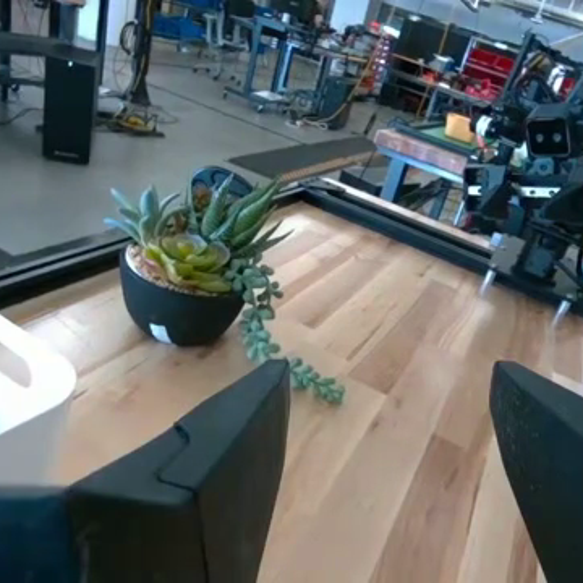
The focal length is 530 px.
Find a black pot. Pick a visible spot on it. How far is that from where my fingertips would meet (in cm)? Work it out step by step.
Where the fingertips would meet: at (400, 388), depth ≈ 11.0 cm
Black pot: at (183, 318), depth ≈ 38.4 cm
Ahead = object depth − fingertip depth = 38.4 − 11.0 = 27.4 cm
Right of the fingertips ≈ -13.3 cm
Down from the fingertips ≈ -0.3 cm
Straight-line distance = √(ahead² + right² + down²) = √(27.4² + (-13.3)² + (-0.3)²) = 30.5 cm
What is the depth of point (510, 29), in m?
4.16
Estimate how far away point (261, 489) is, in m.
0.08
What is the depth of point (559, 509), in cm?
8.0
